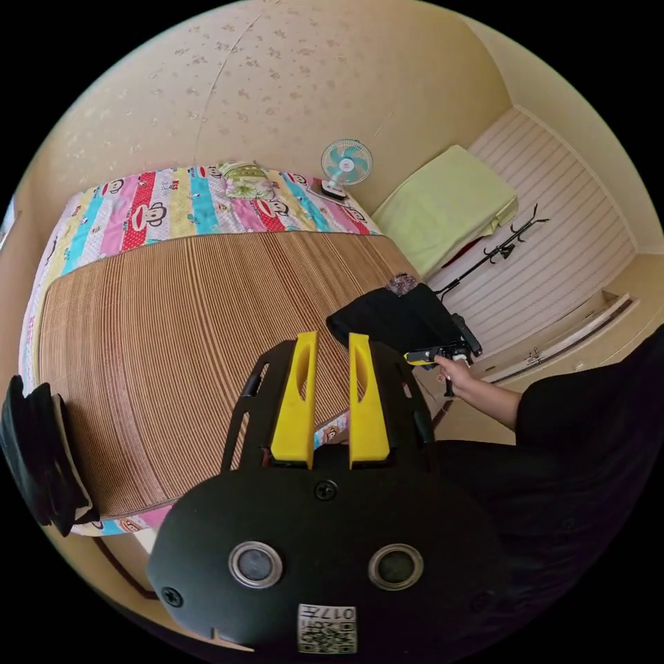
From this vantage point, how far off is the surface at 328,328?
approximately 565 mm
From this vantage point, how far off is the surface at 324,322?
approximately 567 mm
